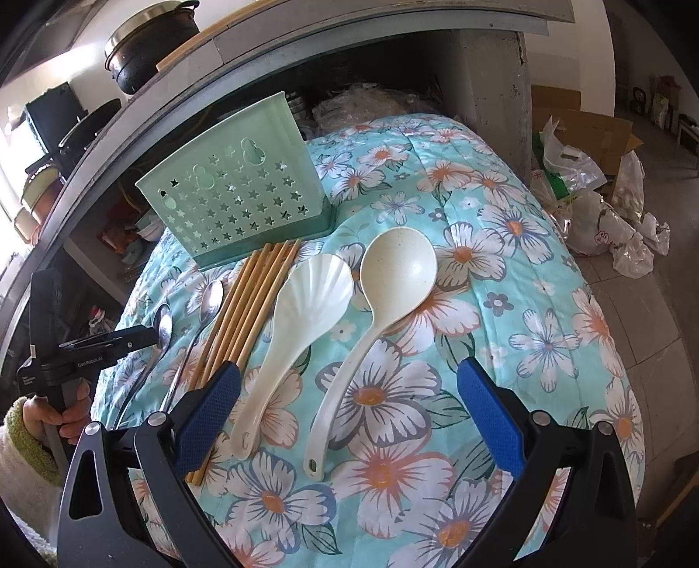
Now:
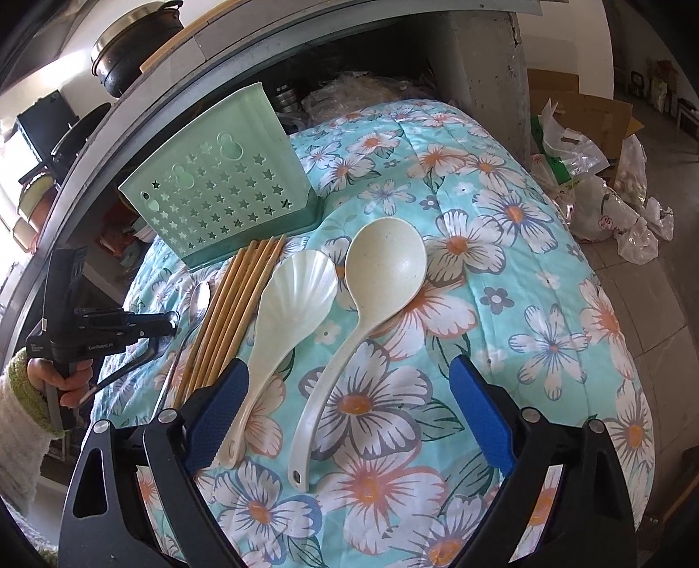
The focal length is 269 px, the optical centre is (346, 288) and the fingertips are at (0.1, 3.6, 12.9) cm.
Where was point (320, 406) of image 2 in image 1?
[339, 398]
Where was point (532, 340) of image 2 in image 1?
[529, 339]
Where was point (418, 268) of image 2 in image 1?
[428, 274]
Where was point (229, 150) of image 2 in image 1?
[252, 155]
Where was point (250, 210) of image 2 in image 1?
[267, 214]
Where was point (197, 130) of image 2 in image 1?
[221, 134]
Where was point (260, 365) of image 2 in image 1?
[276, 361]
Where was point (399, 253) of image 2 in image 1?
[411, 260]
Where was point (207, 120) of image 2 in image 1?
[232, 125]
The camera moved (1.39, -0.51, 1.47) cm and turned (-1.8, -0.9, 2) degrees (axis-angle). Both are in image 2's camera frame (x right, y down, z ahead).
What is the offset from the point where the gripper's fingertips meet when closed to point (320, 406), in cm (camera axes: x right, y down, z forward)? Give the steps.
Same point in image 1: (339, 398)
Lens distortion: small
With the camera's turn undone = (339, 398) rotated by (1.8, 0.9, -2) degrees = (347, 388)
Parallax in x = 347 - 320 = 27 px
Pixels from centre = 347 - 346 = 1 px
Depth = (focal length * move right - pixels from centre * move ahead) / parallax = (269 * 1.39 - 1 * 1.47) / 27 = (373.91 - 1.47) / 27 = 372.44 / 27 = 13.8 cm
Right of the camera ≈ -1.4 cm
Down from the camera ≈ 6.5 cm
From the fingertips = (right, down, depth) - fingertips = (-1.4, 6.5, 13.8) - (0.1, 3.6, 12.9) = (-1.5, 2.9, 0.9) cm
Is that point where the fingertips would close? no
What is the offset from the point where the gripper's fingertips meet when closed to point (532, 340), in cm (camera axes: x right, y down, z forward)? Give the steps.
Same point in image 1: (529, 339)
Lens distortion: large, but it has little effect on this depth
With the camera's turn undone = (529, 339) rotated by (1.8, 0.9, -2) degrees = (536, 324)
Parallax in y = 324 - 340 = -16 px
Pixels from centre = 324 - 288 = 36 px
Depth = (focal length * move down - pixels from centre * move ahead) / parallax = (269 * (-0.51) - 36 * 1.47) / (-16) = (-137.19 - 52.92) / (-16) = -190.11 / (-16) = 11.9 cm
Right of the camera ≈ 10.1 cm
Down from the camera ≈ 2.8 cm
From the fingertips = (right, down, depth) - fingertips = (10.1, 2.8, 11.9) - (0.1, 3.6, 12.9) = (10.0, -0.8, -1.0) cm
Is that point where the fingertips would close? no
